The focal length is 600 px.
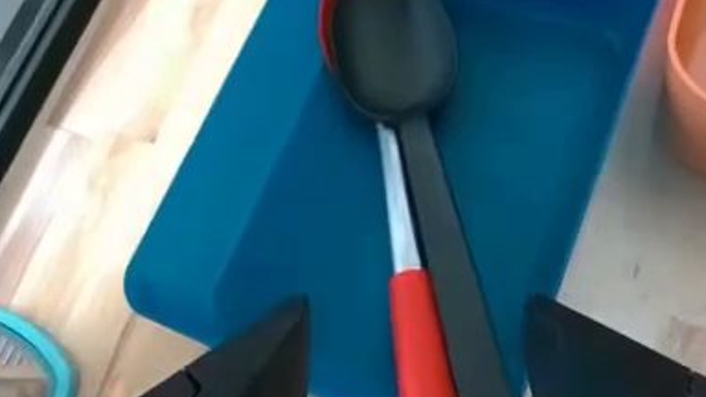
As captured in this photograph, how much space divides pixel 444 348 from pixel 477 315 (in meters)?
0.019

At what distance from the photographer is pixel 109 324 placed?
0.348m

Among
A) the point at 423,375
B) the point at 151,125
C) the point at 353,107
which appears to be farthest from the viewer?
the point at 151,125

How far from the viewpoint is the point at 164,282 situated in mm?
296

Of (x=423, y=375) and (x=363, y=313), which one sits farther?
(x=363, y=313)

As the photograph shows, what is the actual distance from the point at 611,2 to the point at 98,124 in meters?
0.322

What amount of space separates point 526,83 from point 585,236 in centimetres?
9.4

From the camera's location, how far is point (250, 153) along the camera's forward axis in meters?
0.329

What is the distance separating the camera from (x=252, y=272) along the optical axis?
13.25 inches

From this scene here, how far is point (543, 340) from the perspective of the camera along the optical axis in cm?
9.4

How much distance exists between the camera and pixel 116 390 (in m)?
0.333

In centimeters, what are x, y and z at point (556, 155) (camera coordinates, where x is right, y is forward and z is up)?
(11.0, 32.1, 2.3)

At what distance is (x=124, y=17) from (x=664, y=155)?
360mm

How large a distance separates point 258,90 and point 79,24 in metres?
0.189

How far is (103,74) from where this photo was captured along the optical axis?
41.1cm

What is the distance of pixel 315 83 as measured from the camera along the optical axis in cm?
35.7

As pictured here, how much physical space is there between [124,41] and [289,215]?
18.5cm

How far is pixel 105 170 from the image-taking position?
385 mm

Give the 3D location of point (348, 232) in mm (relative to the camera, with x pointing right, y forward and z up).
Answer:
(-2, 333, -19)

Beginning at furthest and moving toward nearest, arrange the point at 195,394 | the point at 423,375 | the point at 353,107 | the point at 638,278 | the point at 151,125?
the point at 151,125 → the point at 353,107 → the point at 638,278 → the point at 423,375 → the point at 195,394

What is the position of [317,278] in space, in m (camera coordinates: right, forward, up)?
(-0.020, 0.328, -0.044)

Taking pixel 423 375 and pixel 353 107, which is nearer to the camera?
pixel 423 375

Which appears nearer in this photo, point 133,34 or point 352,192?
point 352,192
